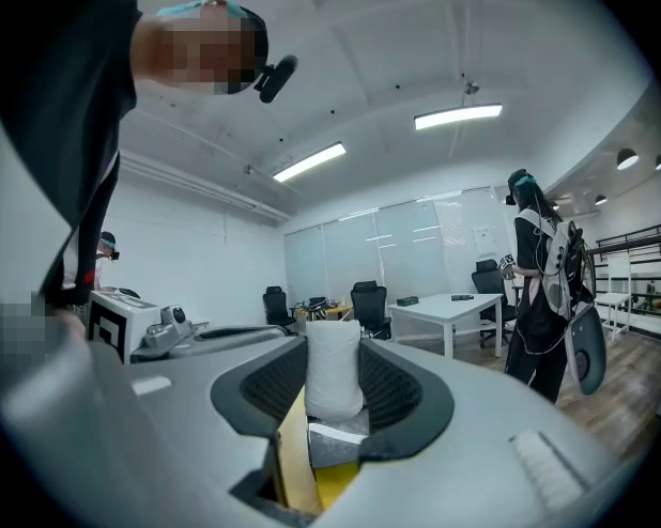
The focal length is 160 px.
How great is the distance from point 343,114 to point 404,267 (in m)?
2.522

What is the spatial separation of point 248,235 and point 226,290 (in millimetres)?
1170

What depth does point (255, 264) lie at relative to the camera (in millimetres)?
3104

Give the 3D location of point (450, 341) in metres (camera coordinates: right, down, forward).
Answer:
(0.942, 0.622, 1.019)

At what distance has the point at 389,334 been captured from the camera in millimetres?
1729

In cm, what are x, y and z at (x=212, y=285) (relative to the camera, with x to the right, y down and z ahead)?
(-194.9, 37.4, 231.4)

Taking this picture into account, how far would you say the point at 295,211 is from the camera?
3494 mm

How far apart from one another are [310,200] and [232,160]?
172.3 cm

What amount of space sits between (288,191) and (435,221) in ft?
10.369

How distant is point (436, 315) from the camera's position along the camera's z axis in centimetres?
109.7

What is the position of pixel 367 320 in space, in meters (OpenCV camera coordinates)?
(0.478, 0.735, 2.006)

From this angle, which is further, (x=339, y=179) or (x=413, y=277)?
(x=339, y=179)

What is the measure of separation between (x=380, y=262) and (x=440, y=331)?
4.760ft

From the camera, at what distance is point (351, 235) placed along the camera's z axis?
9.283ft

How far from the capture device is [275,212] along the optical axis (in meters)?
3.075

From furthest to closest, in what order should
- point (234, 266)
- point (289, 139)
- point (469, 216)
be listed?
point (234, 266)
point (289, 139)
point (469, 216)

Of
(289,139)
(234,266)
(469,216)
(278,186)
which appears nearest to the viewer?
(469,216)

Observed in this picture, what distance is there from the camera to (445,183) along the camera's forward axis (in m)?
2.066

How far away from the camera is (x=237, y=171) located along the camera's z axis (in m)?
2.672

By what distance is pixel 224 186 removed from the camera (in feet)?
8.448

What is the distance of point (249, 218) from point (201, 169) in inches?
52.80

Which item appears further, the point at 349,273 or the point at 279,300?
the point at 279,300

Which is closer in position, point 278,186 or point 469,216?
point 469,216
